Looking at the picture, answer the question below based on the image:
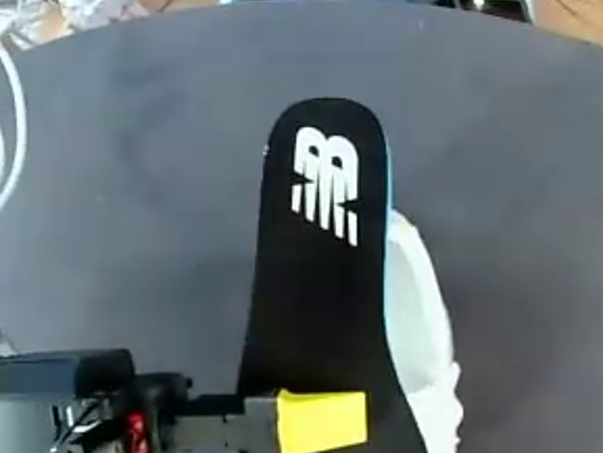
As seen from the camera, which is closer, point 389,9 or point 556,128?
point 556,128

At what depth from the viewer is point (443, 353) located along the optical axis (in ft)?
1.032

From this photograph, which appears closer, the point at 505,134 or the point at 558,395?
the point at 558,395

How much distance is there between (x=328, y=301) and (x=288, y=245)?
0.030 metres

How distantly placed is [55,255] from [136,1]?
1.239 metres

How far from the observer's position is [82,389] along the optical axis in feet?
0.517

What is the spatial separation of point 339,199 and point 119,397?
123 millimetres

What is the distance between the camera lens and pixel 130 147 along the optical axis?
1.562 ft

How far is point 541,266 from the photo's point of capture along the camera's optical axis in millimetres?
408

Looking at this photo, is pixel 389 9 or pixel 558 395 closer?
pixel 558 395

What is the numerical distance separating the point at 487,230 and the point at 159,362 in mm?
363

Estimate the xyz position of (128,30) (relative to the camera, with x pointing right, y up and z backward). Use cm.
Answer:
(-23.2, 26.6, -50.9)

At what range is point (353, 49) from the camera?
47.0cm

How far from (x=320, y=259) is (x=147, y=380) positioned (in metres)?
0.092

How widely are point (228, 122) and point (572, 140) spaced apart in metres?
0.378

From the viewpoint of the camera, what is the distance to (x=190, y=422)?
0.158m

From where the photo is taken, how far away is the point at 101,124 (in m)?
0.487

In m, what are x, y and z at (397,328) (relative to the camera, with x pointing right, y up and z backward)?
(0.077, -0.082, -0.342)

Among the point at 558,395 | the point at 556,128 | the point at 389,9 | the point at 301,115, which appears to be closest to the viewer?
the point at 301,115

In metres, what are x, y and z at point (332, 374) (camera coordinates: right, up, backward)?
(0.012, -0.062, -0.177)

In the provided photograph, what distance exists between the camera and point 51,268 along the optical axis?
464mm

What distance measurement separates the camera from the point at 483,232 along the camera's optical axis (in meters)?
0.420

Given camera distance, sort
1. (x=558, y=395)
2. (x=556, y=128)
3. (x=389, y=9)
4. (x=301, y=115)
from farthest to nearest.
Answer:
(x=389, y=9) > (x=556, y=128) > (x=558, y=395) > (x=301, y=115)
